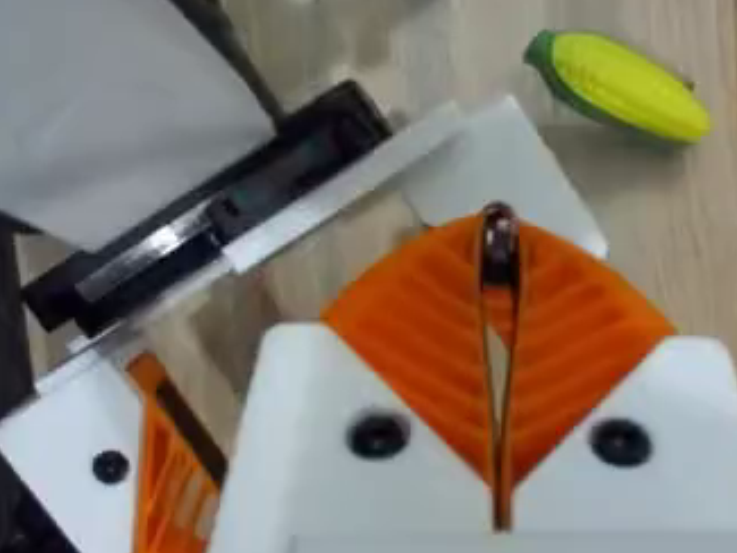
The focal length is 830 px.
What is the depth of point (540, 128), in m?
0.41
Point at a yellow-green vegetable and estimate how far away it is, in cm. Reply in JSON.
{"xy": [620, 84], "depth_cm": 37.2}
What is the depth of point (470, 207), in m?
0.23
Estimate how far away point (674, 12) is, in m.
0.40
